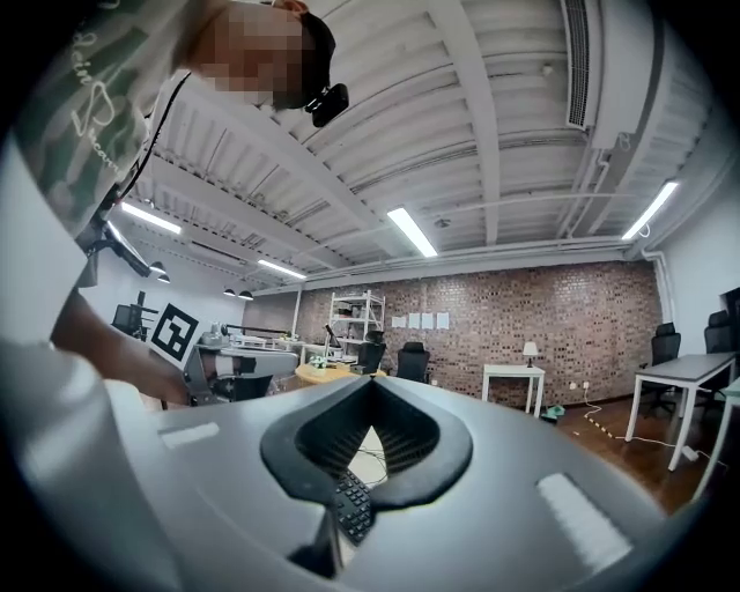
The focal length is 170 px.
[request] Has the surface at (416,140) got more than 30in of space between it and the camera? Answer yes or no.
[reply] yes
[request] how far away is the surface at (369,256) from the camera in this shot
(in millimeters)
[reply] approx. 4093mm
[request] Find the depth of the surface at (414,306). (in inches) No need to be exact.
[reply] approx. 133in
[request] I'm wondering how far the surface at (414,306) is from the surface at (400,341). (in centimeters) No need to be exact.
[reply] approx. 74cm
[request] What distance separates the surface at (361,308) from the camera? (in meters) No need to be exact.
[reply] approx. 3.91m
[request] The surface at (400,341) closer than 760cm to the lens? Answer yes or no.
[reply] yes
